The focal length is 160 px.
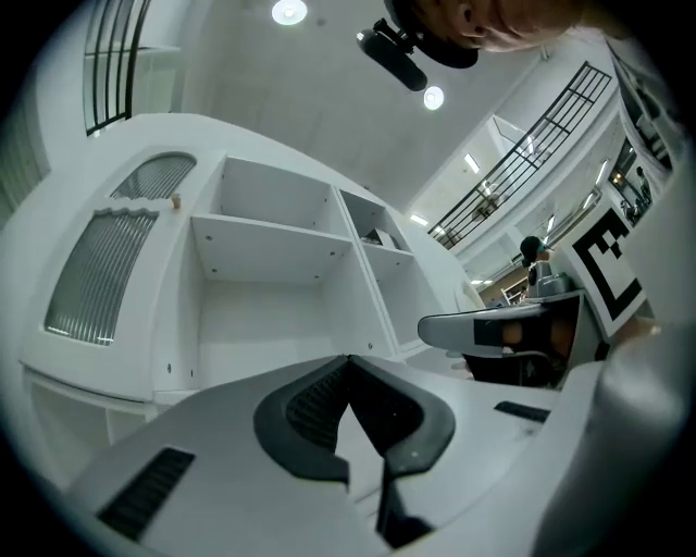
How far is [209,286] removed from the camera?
15.98 inches

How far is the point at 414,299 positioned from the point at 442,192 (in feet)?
16.71

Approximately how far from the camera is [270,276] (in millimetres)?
470

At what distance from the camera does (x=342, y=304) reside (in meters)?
0.49

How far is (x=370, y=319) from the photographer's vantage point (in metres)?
0.38

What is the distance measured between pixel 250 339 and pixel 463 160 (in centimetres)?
560.2

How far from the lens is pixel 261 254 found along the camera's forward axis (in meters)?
0.39

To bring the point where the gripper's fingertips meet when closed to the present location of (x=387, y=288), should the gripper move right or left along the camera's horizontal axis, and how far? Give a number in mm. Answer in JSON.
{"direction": "right", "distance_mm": 173}

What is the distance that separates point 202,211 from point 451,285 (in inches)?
67.59

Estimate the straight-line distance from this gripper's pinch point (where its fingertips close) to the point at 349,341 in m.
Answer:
0.36

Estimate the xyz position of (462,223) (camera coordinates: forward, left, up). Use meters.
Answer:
(4.022, -3.304, 1.537)

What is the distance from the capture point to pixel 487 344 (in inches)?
3.26

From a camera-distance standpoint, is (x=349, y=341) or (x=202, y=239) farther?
(x=349, y=341)

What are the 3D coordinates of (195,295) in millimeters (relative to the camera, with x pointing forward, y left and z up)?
(305, 361, -44)

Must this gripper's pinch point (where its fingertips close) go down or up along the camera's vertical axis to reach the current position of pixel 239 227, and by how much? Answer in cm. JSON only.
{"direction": "up", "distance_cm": 15.8}

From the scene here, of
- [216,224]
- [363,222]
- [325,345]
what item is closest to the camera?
[216,224]

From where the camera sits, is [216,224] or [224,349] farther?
[224,349]

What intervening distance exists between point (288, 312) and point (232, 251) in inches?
10.32

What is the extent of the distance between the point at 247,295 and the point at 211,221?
27.5 centimetres

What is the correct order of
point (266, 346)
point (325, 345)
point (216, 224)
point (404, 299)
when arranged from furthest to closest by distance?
1. point (404, 299)
2. point (325, 345)
3. point (266, 346)
4. point (216, 224)

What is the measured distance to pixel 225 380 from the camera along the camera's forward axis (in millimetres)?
316

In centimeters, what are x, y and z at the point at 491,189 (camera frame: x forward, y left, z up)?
(324.2, -383.6, 233.7)

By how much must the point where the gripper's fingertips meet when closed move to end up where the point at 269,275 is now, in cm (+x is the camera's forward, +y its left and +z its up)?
(35.6, 24.4, 5.7)

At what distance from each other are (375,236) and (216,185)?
0.57 m

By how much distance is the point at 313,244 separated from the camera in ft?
1.35

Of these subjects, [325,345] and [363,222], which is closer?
[325,345]

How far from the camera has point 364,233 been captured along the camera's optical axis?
0.86 m
